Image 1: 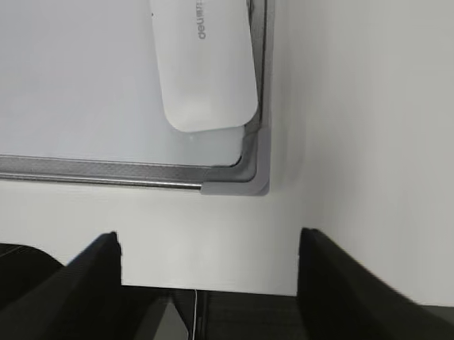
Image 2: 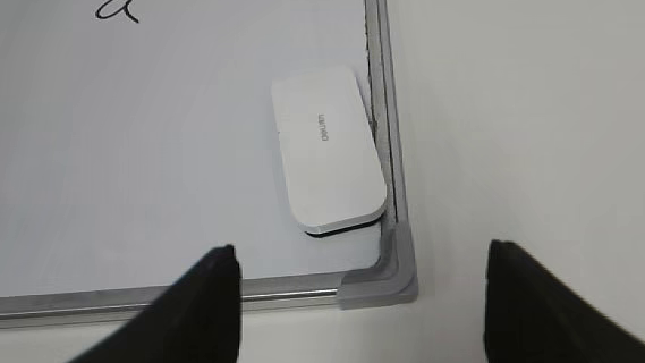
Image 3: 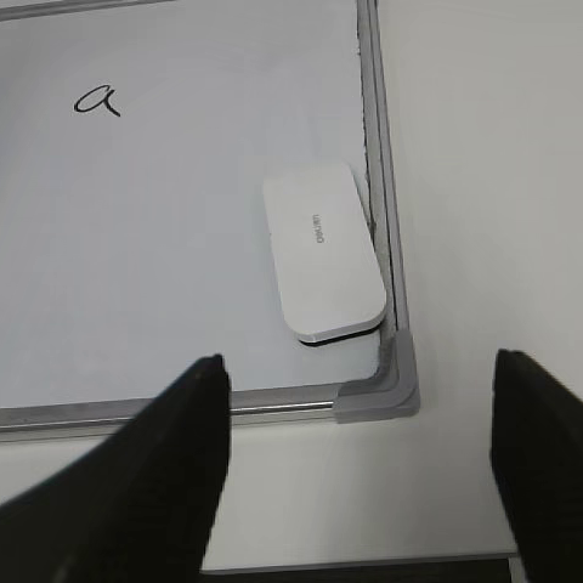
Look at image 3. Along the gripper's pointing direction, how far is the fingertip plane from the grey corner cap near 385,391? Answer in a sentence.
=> The grey corner cap near 385,391 lies ahead of the gripper tips, along the gripper axis, by 17.2 centimeters.
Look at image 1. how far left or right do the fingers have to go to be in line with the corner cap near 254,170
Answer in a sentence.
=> Compared with the fingertips, the corner cap near 254,170 sits off to the side by 3.5 centimeters right.
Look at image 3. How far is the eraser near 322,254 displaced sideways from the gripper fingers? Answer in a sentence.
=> Lining my fingers up with the eraser near 322,254 takes a sideways move of 1.8 centimeters left.
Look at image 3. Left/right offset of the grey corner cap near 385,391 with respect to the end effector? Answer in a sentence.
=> Measured sideways from the fingers, the position of the grey corner cap near 385,391 is 1.8 centimeters right.
